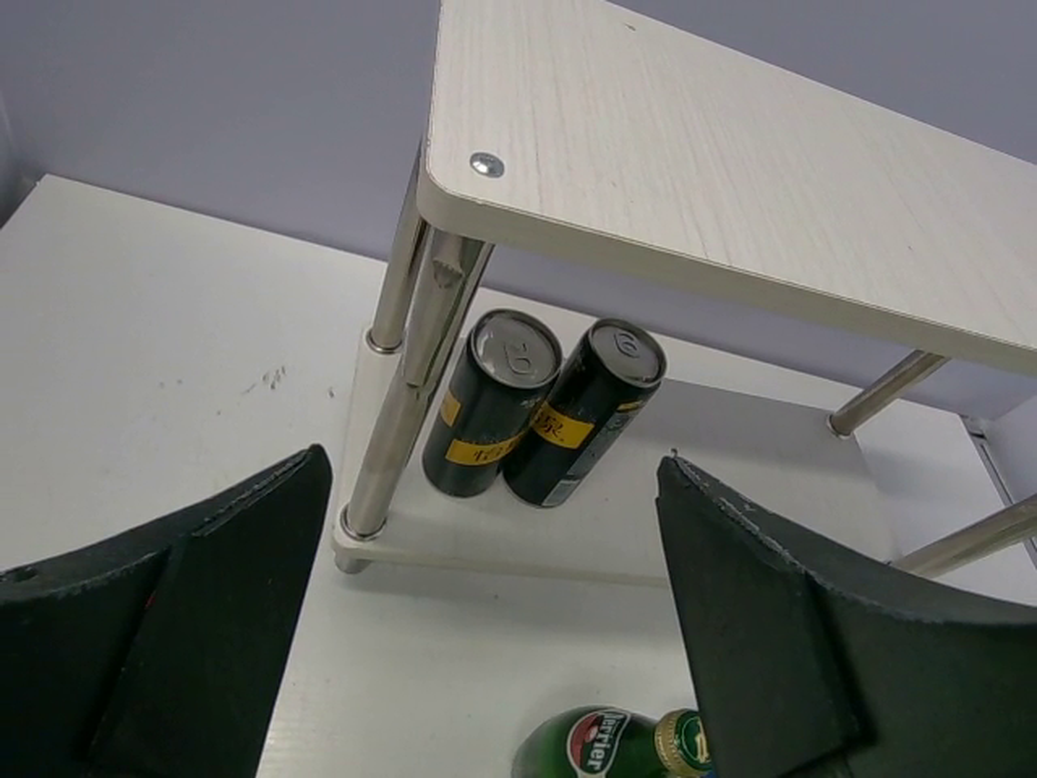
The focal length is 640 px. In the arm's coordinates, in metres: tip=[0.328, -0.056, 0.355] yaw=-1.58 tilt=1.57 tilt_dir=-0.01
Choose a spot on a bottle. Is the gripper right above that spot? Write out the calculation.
Bottle: pixel (595, 741)
Where the gripper would land: (325, 742)
Gap right in the image ~ 0.132 m
Gap up in the image ~ -0.010 m
Image right, in the arm's axes = (cos(yaw), sin(yaw)) = (cos(-1.58), sin(-1.58)) = (-0.009, -1.000)
Image up, in the arm's axes = (-sin(yaw), cos(yaw)) = (1.000, -0.009)
Move = gap right * image right + gap up * image up = 0.132 * (-0.009, -1.000) + (-0.010) * (1.000, -0.009) = (-0.011, -0.132) m
Target = tip + move = (0.328, -0.056) + (-0.011, -0.132) = (0.317, -0.188) m
Length of the move = sqrt((-0.011)**2 + (-0.132)**2) = 0.132 m
Lined up (within 0.02 m)? 0.132 >= 0.02, so no
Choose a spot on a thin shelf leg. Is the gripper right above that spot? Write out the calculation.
Thin shelf leg: pixel (456, 260)
Where the gripper would land: (325, 742)
Gap right in the image ~ -0.009 m (measured parallel to the ground, though from here the point appears right of the landing spot)
Gap up in the image ~ 0.104 m
Image right, in the arm's axes = (cos(yaw), sin(yaw)) = (cos(-1.58), sin(-1.58)) = (-0.009, -1.000)
Image up, in the arm's axes = (-sin(yaw), cos(yaw)) = (1.000, -0.009)
Move = gap right * image right + gap up * image up = -0.009 * (-0.009, -1.000) + 0.104 * (1.000, -0.009) = (0.104, 0.008) m
Target = tip + move = (0.328, -0.056) + (0.104, 0.008) = (0.432, -0.048) m
Length of the move = sqrt(0.104**2 + 0.008**2) = 0.104 m
Lined up (within 0.02 m)? 0.104 >= 0.02, so no
